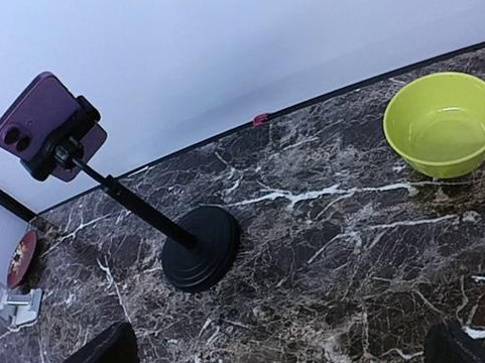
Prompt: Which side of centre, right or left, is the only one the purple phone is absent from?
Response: right

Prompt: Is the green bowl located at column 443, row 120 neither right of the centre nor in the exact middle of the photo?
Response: no

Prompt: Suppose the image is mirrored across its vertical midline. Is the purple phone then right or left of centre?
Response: right

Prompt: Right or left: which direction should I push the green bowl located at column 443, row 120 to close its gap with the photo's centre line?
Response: left

